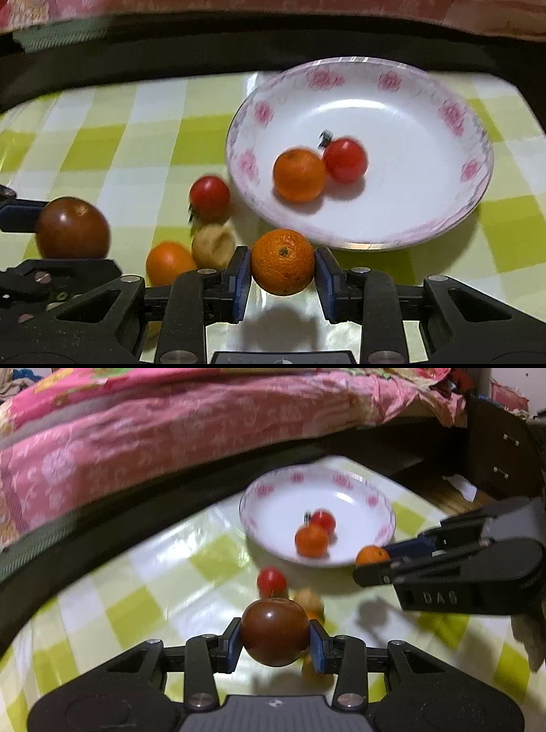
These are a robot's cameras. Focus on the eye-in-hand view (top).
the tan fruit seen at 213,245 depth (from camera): 20.2cm
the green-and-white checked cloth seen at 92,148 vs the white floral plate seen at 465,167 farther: the green-and-white checked cloth
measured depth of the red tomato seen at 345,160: 22.7cm
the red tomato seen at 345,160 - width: 2.9cm
